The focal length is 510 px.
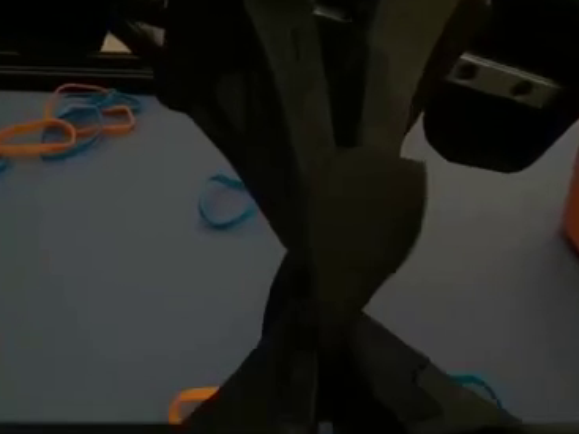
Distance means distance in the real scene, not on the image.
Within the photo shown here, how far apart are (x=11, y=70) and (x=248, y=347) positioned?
43.0 cm

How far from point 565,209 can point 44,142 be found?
415 millimetres

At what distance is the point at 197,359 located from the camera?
0.27 meters

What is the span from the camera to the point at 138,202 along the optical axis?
375mm

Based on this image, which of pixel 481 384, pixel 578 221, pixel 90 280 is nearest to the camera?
pixel 481 384

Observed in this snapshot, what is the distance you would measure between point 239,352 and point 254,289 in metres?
0.05

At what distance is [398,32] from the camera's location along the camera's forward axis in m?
0.12

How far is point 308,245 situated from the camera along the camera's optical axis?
92mm

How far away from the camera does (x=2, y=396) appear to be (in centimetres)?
24.1

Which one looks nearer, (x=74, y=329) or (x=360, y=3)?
(x=360, y=3)

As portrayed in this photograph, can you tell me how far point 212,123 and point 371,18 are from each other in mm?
47

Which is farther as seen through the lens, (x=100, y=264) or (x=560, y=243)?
(x=560, y=243)

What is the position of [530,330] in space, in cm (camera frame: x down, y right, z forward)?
(6.6, 13.9, 29.6)

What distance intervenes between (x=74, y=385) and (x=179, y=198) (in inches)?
6.64

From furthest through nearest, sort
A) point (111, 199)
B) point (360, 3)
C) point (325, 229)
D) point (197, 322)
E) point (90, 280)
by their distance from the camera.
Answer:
point (111, 199) → point (90, 280) → point (197, 322) → point (360, 3) → point (325, 229)

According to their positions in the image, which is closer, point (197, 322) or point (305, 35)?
point (305, 35)

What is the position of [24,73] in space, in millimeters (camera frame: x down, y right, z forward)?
(-149, -277, 526)

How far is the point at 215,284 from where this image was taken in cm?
31.1

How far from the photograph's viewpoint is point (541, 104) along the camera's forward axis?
16.9cm

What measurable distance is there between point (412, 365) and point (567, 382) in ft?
0.79

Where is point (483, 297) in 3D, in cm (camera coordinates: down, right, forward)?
(4.9, 11.8, 31.6)

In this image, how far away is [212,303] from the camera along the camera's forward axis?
0.981ft

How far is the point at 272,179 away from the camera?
0.341 ft
